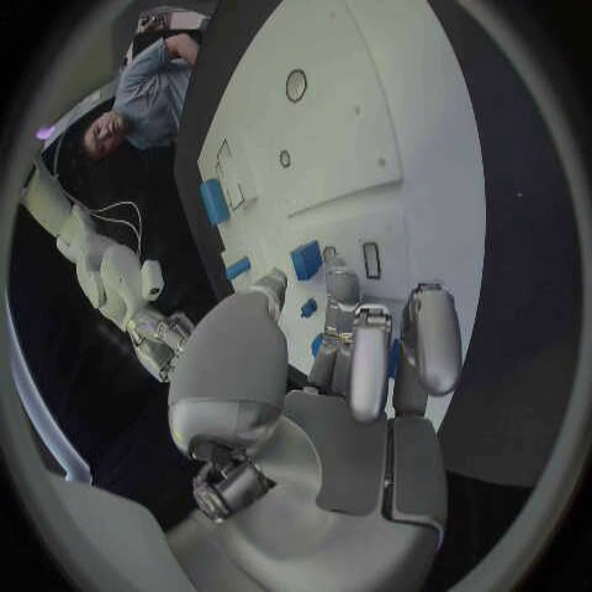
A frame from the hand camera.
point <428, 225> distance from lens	8.3 centimeters
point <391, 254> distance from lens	10.4 centimeters
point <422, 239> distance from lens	8.9 centimeters
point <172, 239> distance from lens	42.1 centimeters
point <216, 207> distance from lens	21.9 centimeters
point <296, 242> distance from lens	16.2 centimeters
